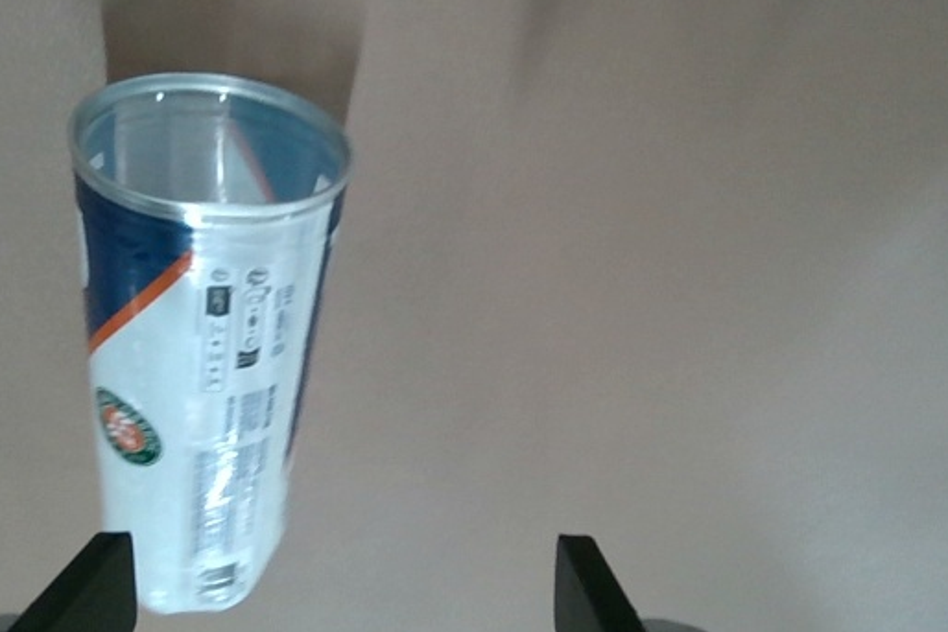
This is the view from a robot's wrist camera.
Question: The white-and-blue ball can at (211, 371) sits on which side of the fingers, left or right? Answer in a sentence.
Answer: Horizontally, the white-and-blue ball can at (211, 371) is offset from the gripper to the left.

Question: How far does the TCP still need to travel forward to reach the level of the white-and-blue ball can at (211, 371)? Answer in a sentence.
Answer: Along where the gripper points, the separation between its tips and the white-and-blue ball can at (211, 371) is 4.1 centimeters.

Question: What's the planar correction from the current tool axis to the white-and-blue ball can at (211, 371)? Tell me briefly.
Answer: Go 4.0 centimeters to the left and 3.9 centimeters up.

